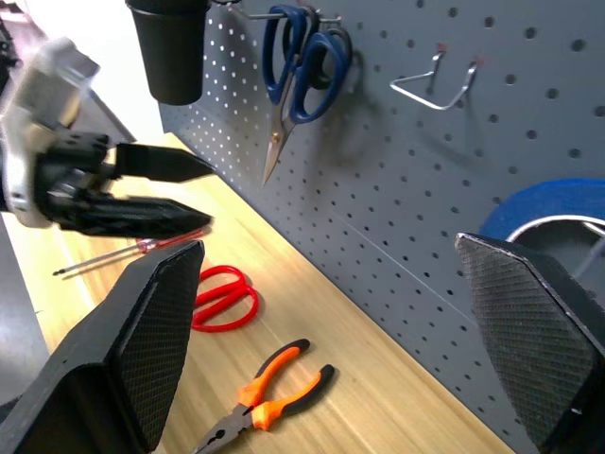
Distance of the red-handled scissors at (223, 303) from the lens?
0.428 m from the camera.
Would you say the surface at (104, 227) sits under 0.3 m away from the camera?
Yes.
